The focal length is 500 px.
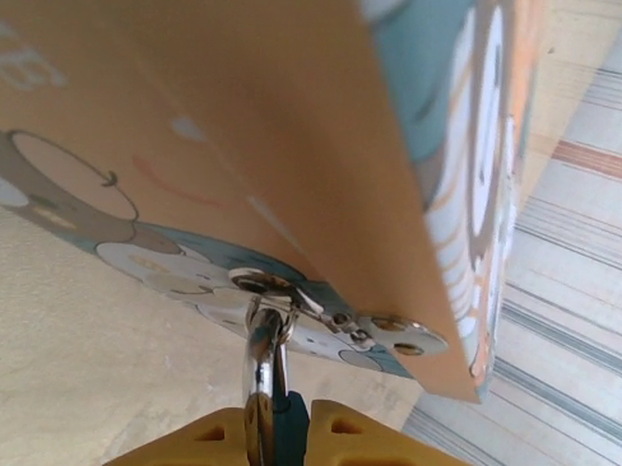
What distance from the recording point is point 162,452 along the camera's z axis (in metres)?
0.07

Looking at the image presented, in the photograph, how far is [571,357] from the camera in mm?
638

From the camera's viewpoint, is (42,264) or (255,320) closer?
(255,320)

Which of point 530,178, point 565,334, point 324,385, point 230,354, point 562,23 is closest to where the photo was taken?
point 230,354

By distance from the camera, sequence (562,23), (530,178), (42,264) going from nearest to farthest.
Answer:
1. (42,264)
2. (562,23)
3. (530,178)

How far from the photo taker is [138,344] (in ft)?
0.59

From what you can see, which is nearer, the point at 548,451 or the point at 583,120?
the point at 548,451

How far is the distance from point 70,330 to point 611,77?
0.76m

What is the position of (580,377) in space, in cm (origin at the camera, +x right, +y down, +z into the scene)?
(33.0, 17.8, 62.9)

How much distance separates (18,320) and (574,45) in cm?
53.2

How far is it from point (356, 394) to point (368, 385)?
0.082 ft

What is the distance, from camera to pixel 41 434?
160 millimetres

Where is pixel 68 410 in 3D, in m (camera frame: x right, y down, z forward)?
(-0.085, 0.062, 0.165)

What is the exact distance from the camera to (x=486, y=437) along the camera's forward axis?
0.66m

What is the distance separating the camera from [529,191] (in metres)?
0.63

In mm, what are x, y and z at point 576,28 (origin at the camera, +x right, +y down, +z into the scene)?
(243, -187, 479)

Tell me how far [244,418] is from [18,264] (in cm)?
8.8

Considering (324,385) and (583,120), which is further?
(583,120)

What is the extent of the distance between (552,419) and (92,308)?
2.087 feet

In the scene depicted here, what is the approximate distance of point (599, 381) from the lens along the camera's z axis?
620mm

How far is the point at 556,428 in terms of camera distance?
62.6cm

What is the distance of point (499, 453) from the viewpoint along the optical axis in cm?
64.6

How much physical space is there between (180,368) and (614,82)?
2.339 ft
